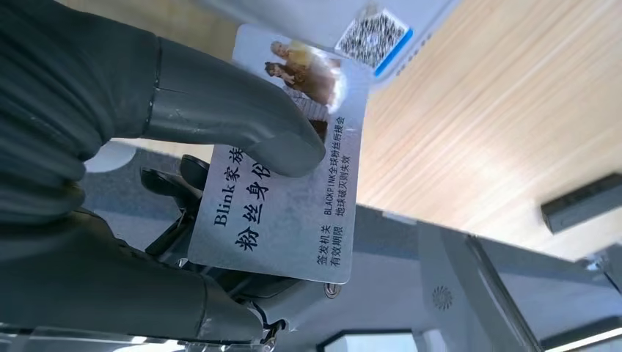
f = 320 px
Looking through the camera, the surface at (496, 168) is about 26 cm away.
distance from the surface at (532, 122) to the surface at (443, 174) is roughly 7 cm
The surface at (446, 276) lies at a distance from the surface at (602, 72) of about 128 cm.
The surface at (496, 168) lies at a distance from the surface at (496, 75) of about 10 cm.
Depth-wise, of the surface at (496, 75) and the surface at (443, 174), the nearer is the surface at (496, 75).
In this image, the depth of the surface at (597, 42) is roughly 19 cm.
Measured from the camera, the surface at (602, 72) is 20 cm away.
For the surface at (532, 122) versus the surface at (446, 276), closer to the camera is the surface at (532, 122).
